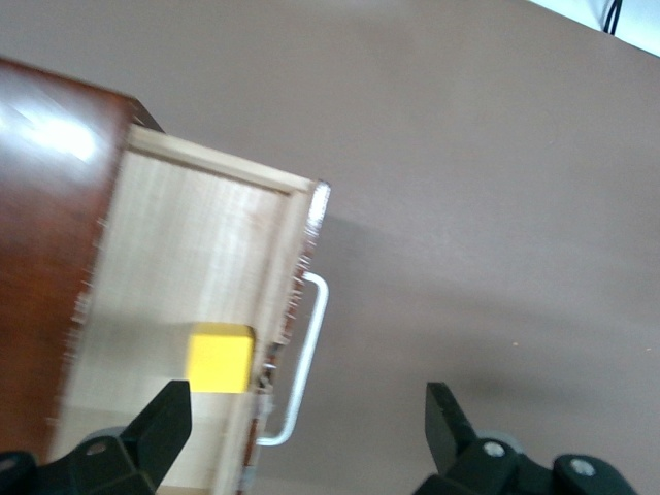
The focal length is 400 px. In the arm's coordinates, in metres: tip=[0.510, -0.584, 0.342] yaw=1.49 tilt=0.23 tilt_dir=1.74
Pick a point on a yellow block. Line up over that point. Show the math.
Yellow block: pixel (219, 365)
Going straight down, the gripper lands at: (273, 318)
Offset right in the picture ≈ -0.047 m
Offset up in the picture ≈ -0.037 m
Picture right, in the arm's axes = (cos(yaw), sin(yaw)) = (cos(1.49), sin(1.49)) = (0.081, 0.997)
Picture up, in the arm's axes = (-sin(yaw), cos(yaw)) = (-0.997, 0.081)
Move = offset right × picture right + offset up × picture up = -0.047 × (0.081, 0.997) + (-0.037) × (-0.997, 0.081) = (0.033, -0.050) m
New position = tip + move = (0.510, -0.584) + (0.033, -0.050) = (0.543, -0.634) m
Length of the move = √(0.033² + (-0.050)²) = 0.060 m
Lined up to begin with (within 0.02 m)? 0.060 ≥ 0.02, so no
